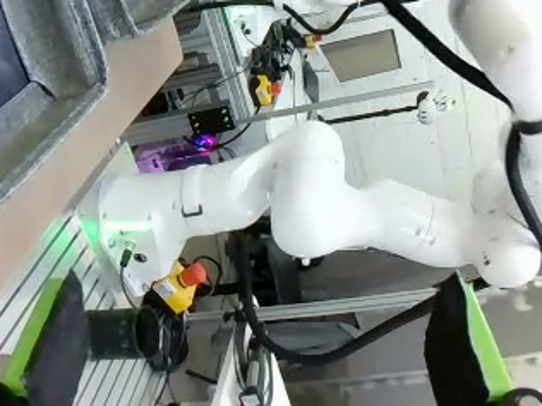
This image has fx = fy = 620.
Estimate depth: point (102,26).
a) 24 cm b) 41 cm c) 70 cm d) 119 cm
c
is the camera less than 100 cm away from point (196,60)
a) Yes b) No
b
Which of these is closer to the viewer: point (534,292) or point (527,218)?
a) point (534,292) b) point (527,218)
b
What's the z-distance of point (443,141) from the camera?
a) 251 cm b) 358 cm c) 176 cm
b
